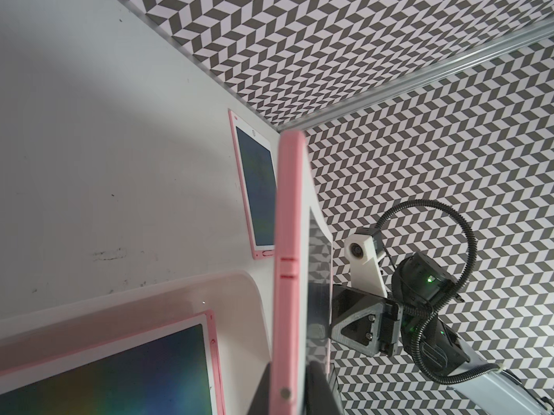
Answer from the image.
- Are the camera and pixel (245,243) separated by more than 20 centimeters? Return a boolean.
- True
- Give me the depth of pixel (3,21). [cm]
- 21 centimeters
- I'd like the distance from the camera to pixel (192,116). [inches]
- 18 inches
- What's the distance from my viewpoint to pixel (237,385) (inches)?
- 14 inches
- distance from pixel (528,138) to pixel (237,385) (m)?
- 0.83 meters
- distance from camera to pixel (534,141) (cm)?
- 67 centimeters
